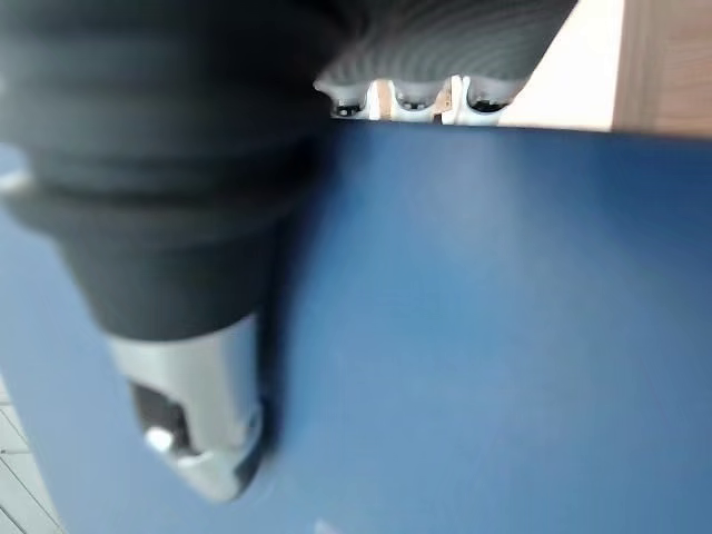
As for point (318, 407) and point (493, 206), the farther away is point (318, 407).
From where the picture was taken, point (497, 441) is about 8.1 centimeters away.
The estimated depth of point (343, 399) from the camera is 9.1 centimeters.
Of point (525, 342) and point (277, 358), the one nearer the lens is point (525, 342).
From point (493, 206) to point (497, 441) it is 5.3 centimeters.
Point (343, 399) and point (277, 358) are 2.1 centimeters apart.
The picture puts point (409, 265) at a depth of 7.5 centimeters.
